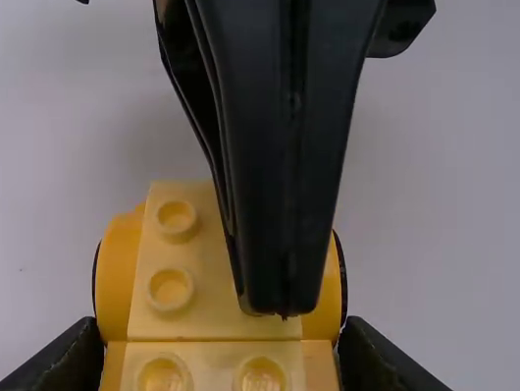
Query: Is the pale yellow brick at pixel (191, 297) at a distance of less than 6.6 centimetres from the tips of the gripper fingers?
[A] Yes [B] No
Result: A
